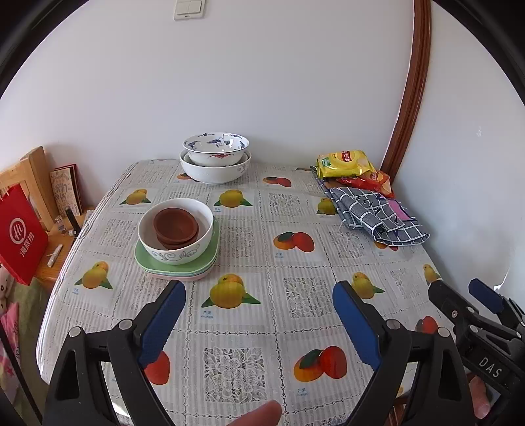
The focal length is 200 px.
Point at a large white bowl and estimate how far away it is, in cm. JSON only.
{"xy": [206, 175], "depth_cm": 46.8}
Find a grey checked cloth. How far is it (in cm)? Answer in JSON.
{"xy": [363, 209], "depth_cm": 42.6}
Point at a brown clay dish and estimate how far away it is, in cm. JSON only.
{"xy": [176, 226], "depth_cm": 30.8}
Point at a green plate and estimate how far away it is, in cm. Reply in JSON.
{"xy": [196, 266], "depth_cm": 28.2}
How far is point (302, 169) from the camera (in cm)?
67.4
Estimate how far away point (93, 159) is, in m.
0.542
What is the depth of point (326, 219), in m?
0.477
